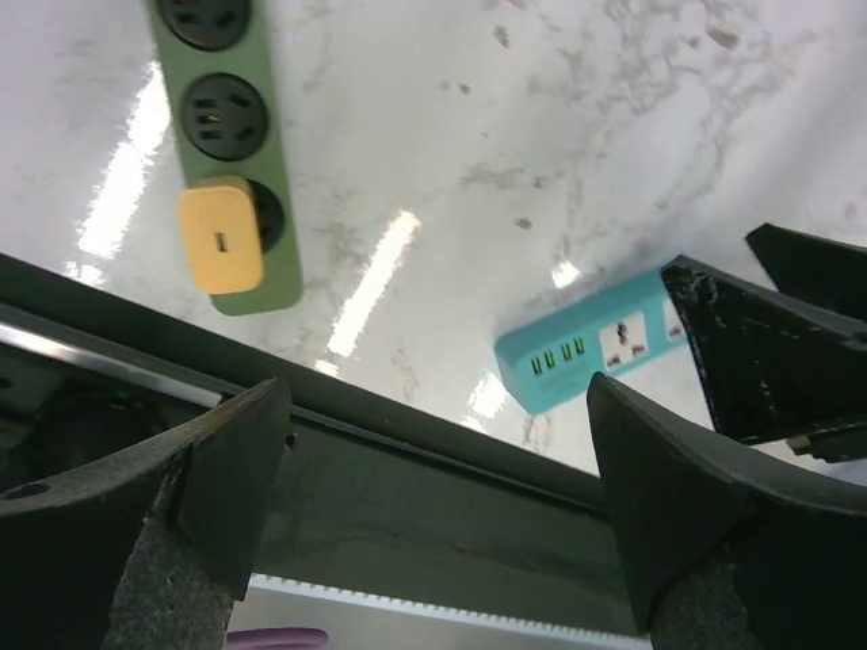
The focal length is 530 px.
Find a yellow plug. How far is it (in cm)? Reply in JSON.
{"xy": [218, 210], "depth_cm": 20.4}
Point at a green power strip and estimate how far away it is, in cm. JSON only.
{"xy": [245, 60], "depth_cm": 22.7}
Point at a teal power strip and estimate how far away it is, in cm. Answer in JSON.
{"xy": [625, 325], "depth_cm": 34.5}
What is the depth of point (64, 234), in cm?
25.4
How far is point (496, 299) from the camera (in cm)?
34.3
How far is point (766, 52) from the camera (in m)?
0.337
